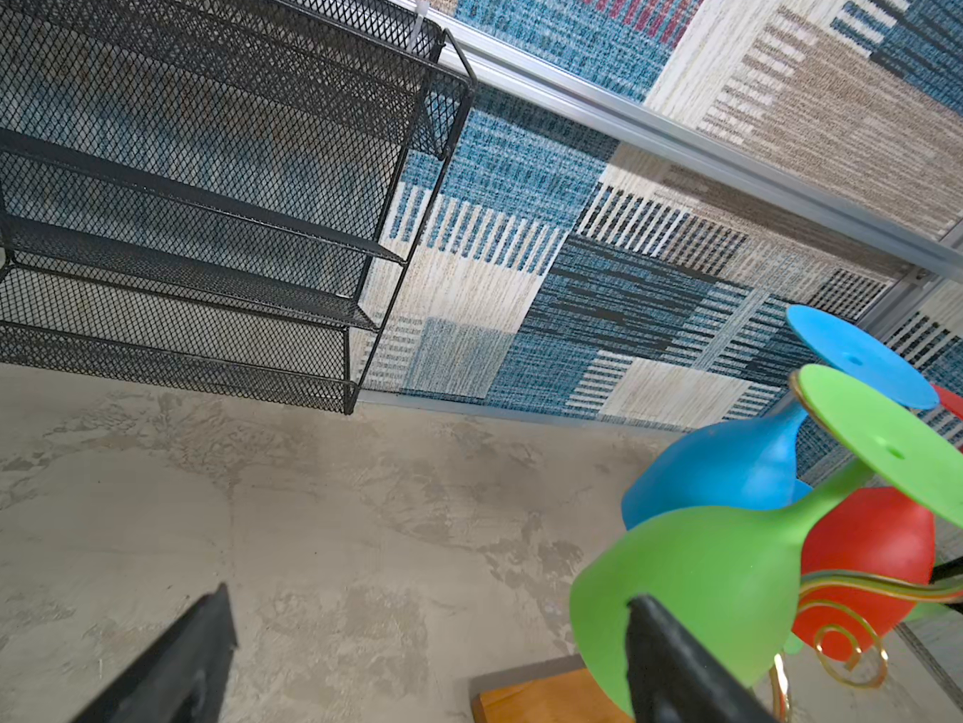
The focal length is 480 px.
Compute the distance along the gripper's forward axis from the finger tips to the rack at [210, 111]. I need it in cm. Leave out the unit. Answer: 40.1
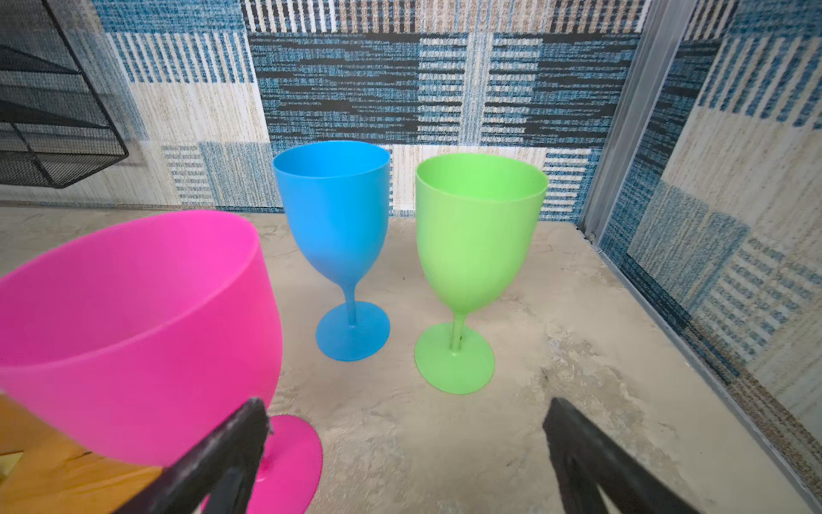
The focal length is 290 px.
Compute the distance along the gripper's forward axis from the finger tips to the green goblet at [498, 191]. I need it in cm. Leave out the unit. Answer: 15.5
